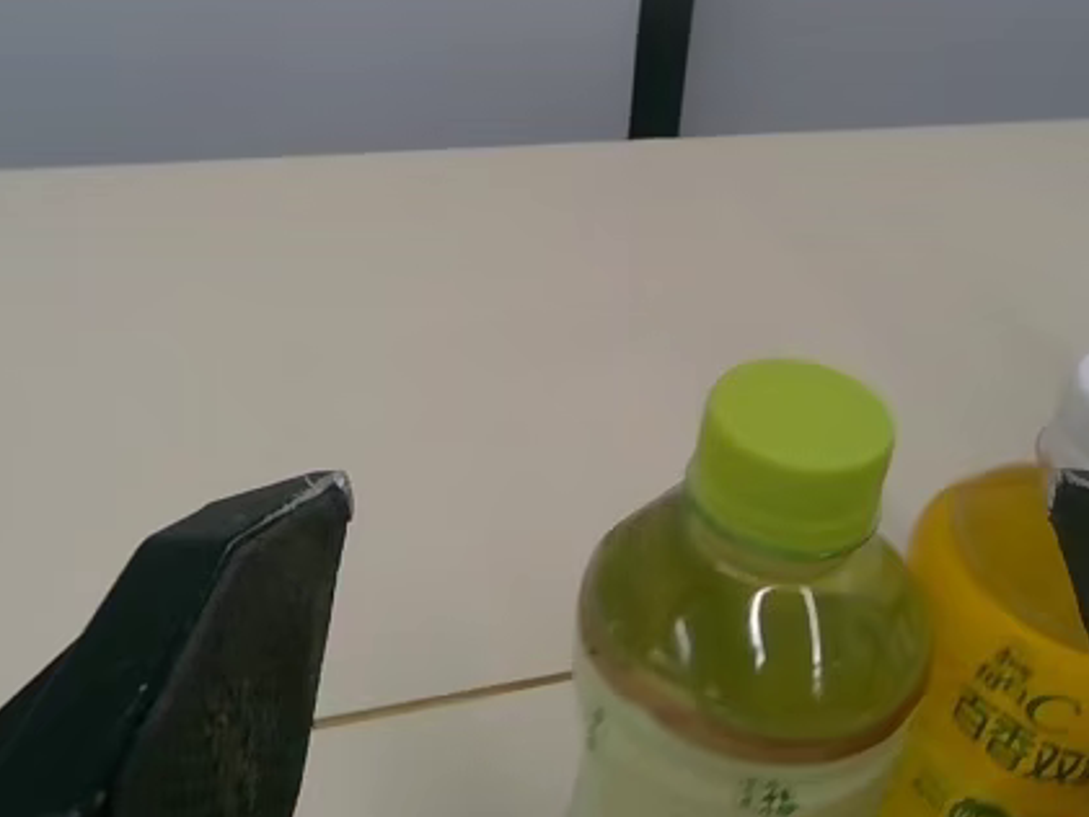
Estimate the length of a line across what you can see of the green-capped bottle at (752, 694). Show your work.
True size: about 5.7 cm
Opposite edges: (579, 681), (916, 708)
Size in pixels = sqrt((916 - 579)^2 + (708 - 681)^2) = 338 px
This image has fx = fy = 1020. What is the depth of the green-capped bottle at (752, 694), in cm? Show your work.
Depth = focal length * true size / size in pixels = 1020 * 5.7 / 338 = 17.2 cm
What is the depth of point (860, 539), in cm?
16.6
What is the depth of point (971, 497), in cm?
18.6
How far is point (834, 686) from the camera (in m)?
0.161
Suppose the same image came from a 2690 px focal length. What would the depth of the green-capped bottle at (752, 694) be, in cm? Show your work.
Depth = focal length * true size / size in pixels = 2690 * 5.7 / 338 = 45.4 cm
